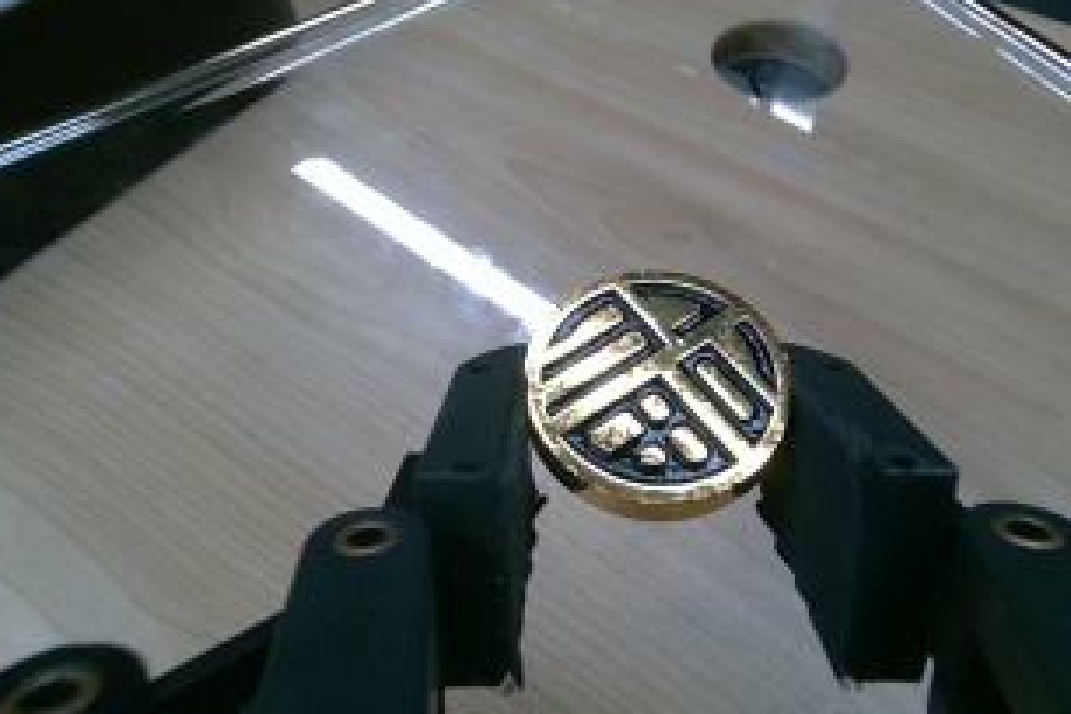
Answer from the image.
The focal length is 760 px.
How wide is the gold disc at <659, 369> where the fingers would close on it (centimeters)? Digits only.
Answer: 3.1
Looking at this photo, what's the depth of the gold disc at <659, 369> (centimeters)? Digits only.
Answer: 9.4
